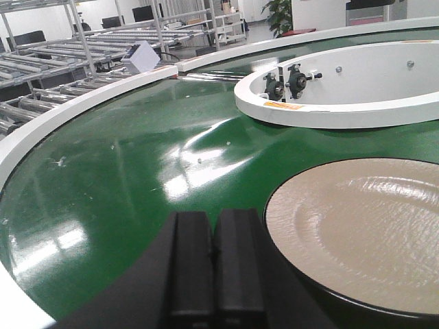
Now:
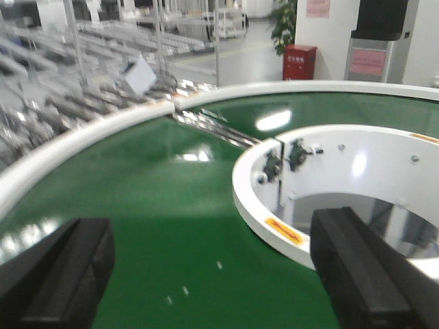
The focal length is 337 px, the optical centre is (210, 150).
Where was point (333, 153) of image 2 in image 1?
[332, 77]
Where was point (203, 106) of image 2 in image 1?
[205, 67]
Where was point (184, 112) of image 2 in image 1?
[187, 74]
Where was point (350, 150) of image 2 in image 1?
[347, 71]
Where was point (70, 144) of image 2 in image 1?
[84, 101]
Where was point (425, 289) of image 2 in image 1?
on the gripper
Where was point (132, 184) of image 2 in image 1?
[144, 116]
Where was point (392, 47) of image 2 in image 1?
[388, 12]
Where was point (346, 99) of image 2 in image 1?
[342, 40]
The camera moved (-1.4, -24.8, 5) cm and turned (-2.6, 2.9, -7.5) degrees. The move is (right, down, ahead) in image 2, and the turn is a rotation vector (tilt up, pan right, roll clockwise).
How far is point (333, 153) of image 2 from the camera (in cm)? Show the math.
Same point in image 1: (332, 77)
Lens distortion: small
Corrected for the turn = (332, 77) rotated by (2.6, -2.9, 7.5) degrees = (324, 78)
Disparity in y = 78 - 153 = -75 px
Pixels from centre = 78 - 150 = -72 px
Depth = (focal length * move down - pixels from centre * move ahead) / disparity = (337 * (-24.8) - (-72) * 5) / (-75) = (-8357.6 - (-360)) / (-75) = -7997.6 / (-75) = 106.6 cm
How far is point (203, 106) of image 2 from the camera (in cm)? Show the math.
Same point in image 1: (205, 67)
Lens distortion: small
Corrected for the turn = (205, 67) rotated by (2.6, -2.9, 7.5) degrees = (200, 49)
Disparity in y = 49 - 106 = -57 px
Pixels from centre = 49 - 150 = -101 px
Depth = (focal length * move down - pixels from centre * move ahead) / disparity = (337 * (-24.8) - (-101) * 5) / (-57) = (-8357.6 - (-505)) / (-57) = -7852.6 / (-57) = 137.8 cm
